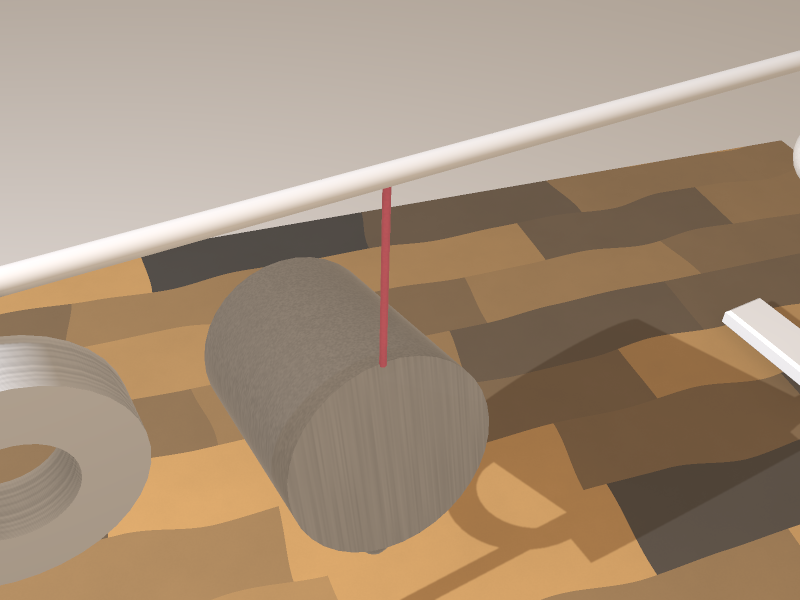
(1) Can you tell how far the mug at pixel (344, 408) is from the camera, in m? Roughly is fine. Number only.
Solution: 0.28
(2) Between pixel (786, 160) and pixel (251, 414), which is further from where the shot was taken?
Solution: pixel (786, 160)
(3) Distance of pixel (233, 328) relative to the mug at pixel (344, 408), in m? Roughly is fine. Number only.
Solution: 0.07
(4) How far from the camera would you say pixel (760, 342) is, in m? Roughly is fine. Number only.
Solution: 0.53
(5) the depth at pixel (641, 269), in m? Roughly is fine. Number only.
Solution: 0.60
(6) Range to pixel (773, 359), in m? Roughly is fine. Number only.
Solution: 0.52
